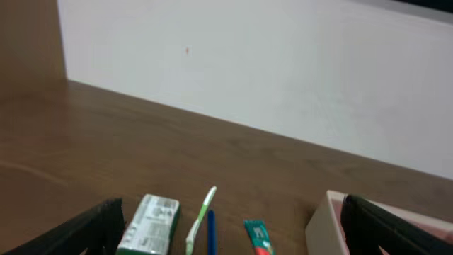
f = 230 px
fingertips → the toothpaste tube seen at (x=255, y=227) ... 11.2 in.
